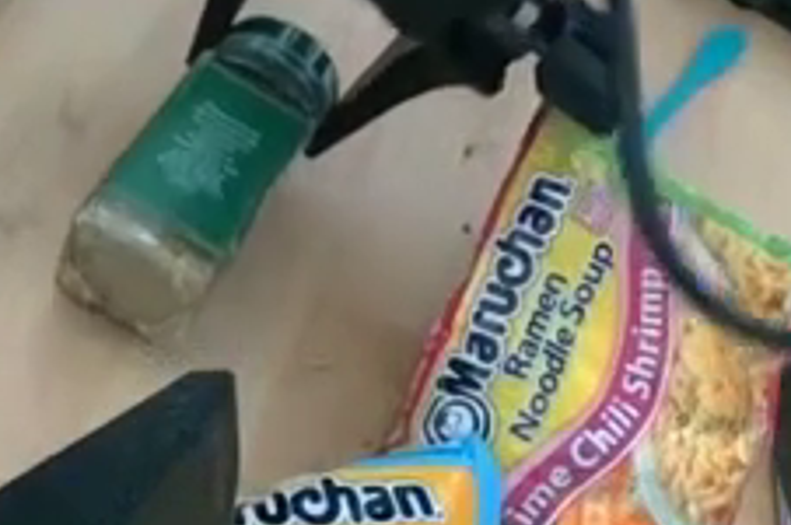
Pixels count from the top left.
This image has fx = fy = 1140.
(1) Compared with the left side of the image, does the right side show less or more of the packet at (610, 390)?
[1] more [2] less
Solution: 1
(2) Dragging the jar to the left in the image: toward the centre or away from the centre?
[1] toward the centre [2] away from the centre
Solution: 2
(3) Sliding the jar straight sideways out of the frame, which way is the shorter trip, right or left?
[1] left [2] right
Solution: 1
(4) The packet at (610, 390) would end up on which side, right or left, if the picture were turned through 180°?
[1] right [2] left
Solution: 2
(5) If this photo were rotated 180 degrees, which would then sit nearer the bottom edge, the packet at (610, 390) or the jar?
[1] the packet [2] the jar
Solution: 2
